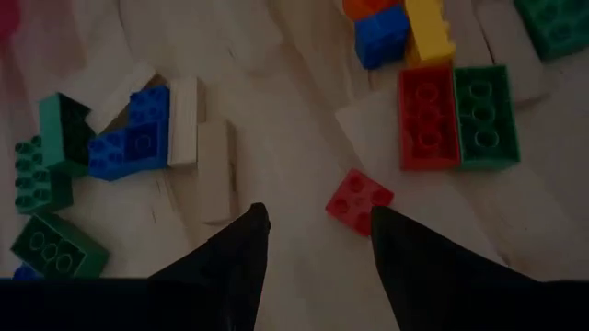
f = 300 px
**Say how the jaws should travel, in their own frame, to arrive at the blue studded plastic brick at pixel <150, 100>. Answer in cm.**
left 12.7; up 2.6; forward 14.3

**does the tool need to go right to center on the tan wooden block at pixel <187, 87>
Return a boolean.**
False

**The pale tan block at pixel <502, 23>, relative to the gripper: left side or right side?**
right

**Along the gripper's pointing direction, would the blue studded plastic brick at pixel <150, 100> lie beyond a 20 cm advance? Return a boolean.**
False

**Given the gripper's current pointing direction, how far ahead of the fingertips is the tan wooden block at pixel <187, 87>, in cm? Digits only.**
15.0

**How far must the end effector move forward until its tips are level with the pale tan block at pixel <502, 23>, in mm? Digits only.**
127

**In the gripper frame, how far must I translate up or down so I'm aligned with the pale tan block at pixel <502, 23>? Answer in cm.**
up 8.0

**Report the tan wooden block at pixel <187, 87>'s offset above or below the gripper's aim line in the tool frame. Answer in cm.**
up 3.5

